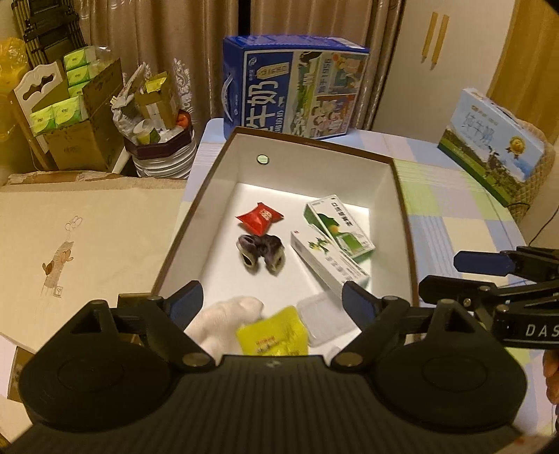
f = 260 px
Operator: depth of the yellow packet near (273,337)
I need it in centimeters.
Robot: Around 25.4 centimeters.
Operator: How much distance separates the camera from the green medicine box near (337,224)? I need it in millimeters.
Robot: Approximately 372 millimeters.
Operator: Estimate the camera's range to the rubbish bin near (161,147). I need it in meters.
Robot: Roughly 0.897 meters from the viewpoint.
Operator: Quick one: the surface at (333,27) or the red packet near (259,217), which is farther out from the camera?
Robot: The surface at (333,27) is further.
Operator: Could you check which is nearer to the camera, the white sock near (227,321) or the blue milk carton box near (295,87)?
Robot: The white sock is the nearer one.
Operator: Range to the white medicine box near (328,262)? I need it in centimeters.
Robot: The white medicine box near (328,262) sits about 31.1 centimeters away.
